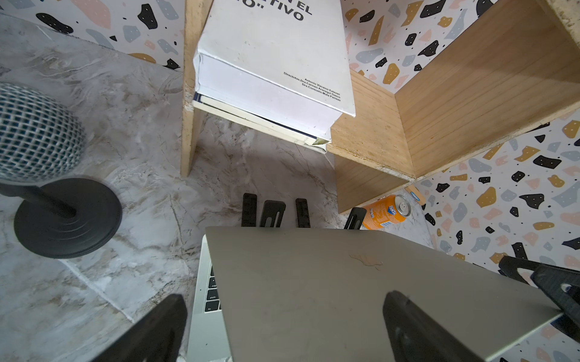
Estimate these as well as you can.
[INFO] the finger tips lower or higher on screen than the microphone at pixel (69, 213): lower
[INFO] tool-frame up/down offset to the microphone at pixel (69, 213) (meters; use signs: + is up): -0.067
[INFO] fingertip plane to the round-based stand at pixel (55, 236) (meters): 0.157
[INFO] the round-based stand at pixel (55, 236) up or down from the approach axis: down
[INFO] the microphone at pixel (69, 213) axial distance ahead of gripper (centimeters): 17.6
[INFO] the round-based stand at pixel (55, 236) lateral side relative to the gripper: left
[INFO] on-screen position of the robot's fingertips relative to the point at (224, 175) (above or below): below
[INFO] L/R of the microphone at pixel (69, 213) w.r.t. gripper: left
